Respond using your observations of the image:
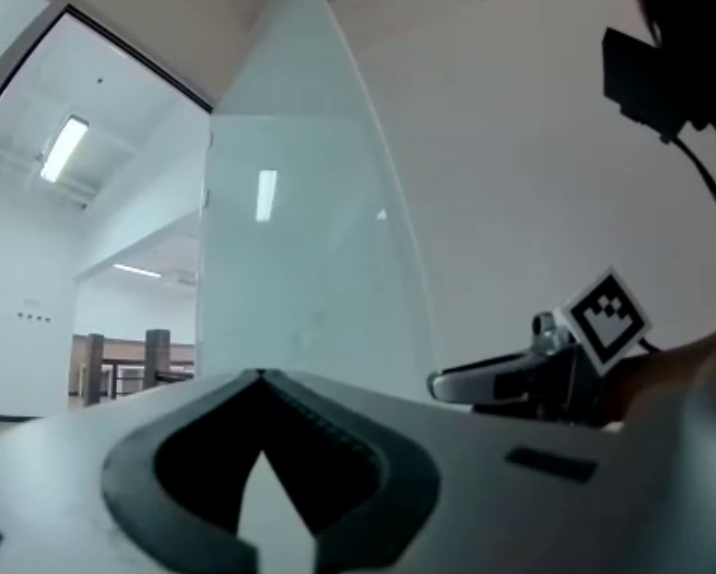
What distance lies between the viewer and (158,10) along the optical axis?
72.5 cm

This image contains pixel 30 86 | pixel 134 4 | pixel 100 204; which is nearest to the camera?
pixel 134 4

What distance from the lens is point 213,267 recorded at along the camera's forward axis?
3.072ft

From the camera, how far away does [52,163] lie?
4.824 feet

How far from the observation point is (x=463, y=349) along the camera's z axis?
0.892 metres

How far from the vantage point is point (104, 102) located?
168.5 centimetres

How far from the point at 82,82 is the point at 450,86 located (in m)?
3.275

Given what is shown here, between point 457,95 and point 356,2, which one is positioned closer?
point 457,95

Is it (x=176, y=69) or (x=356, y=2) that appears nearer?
(x=176, y=69)

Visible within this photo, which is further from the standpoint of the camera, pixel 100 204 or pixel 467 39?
pixel 100 204

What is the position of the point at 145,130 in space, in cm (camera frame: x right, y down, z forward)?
(-239.5, -180.6, 225.4)

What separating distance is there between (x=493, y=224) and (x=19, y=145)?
15.194ft

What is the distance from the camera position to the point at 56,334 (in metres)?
2.373

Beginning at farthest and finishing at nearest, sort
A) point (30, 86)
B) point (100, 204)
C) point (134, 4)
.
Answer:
point (100, 204) → point (30, 86) → point (134, 4)

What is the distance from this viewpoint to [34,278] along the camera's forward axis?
207.4 cm

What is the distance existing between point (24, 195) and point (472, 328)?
16.177 ft

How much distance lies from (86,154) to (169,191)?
1.853 metres

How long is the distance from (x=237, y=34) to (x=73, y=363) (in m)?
4.451

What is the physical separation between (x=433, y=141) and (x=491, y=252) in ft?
1.496

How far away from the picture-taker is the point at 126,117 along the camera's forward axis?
1.986 meters

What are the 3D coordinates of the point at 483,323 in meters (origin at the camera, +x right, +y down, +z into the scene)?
(0.376, 0.112, 0.868)

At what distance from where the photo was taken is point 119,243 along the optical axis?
2.171 meters

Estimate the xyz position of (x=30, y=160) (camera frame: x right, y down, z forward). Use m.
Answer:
(-4.052, -1.478, 1.678)
